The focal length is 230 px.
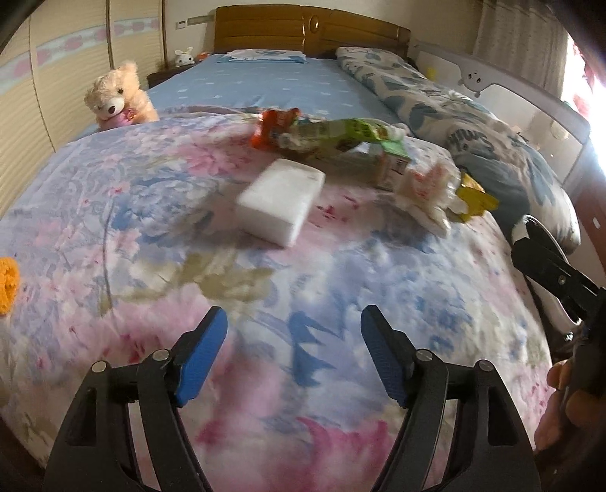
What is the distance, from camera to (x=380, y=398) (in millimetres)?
110

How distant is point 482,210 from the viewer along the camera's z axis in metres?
0.193

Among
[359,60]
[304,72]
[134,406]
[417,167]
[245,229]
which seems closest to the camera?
[134,406]

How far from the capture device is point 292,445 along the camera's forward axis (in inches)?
3.62

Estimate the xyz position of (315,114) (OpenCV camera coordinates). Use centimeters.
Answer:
(6.7, -37.0, 57.0)

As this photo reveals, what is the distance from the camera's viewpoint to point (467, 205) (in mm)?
187

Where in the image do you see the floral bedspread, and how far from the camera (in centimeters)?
[114, 212], 18.9 centimeters

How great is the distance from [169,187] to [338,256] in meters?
0.182

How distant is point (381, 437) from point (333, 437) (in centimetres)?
3.0

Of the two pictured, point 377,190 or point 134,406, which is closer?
point 134,406

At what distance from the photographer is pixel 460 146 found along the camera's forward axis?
370mm

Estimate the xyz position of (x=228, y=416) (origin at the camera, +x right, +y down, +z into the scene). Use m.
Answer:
(-0.035, 0.092, 0.100)

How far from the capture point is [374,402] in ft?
0.357

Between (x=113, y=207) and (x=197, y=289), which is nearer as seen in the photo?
(x=197, y=289)

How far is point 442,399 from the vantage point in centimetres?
4.8

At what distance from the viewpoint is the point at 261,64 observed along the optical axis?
116.0 centimetres

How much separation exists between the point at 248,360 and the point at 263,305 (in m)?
0.037

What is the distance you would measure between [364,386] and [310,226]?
12.8 centimetres

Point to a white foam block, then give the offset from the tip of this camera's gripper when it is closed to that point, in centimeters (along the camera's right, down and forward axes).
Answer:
(282, 201), offset (-0.6, -6.9, 3.7)
